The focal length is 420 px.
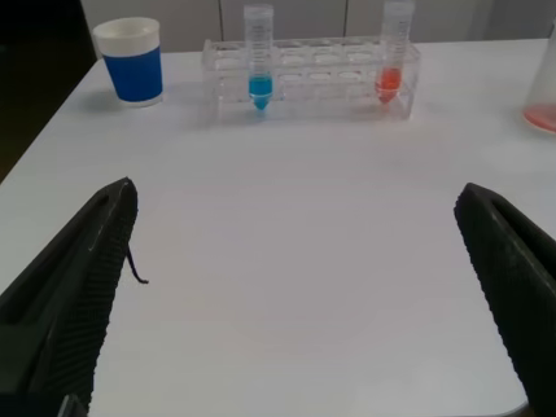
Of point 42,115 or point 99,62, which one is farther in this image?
point 42,115

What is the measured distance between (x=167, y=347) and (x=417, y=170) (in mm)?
285

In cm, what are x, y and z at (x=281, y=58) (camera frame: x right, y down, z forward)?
(0.4, -17.2, 48.1)

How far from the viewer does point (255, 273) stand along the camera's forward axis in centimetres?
31.7

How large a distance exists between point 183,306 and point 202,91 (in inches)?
13.63

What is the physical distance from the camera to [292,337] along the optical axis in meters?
0.277

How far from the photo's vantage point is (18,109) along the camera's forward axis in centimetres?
210.8

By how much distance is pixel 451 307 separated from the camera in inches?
11.64

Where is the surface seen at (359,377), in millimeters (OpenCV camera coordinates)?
(49, 103, 257)

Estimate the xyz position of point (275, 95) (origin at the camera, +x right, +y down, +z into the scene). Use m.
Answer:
(-0.004, -0.129, 0.479)

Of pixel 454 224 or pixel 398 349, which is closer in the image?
pixel 398 349

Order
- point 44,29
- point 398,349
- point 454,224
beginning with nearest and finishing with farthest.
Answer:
1. point 398,349
2. point 454,224
3. point 44,29

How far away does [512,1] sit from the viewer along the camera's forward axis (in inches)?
49.12

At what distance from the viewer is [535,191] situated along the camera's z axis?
39.3 cm

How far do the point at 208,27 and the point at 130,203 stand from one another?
135.5cm

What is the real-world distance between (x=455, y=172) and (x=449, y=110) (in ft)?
0.427

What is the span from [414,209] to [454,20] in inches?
38.30

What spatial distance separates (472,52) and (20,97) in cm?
233.8

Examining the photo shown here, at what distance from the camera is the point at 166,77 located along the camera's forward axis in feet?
1.954

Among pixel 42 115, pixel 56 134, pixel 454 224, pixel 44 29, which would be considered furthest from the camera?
pixel 44 29

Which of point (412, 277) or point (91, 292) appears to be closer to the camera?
point (91, 292)

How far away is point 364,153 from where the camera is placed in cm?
43.9

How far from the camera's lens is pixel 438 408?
24.3cm
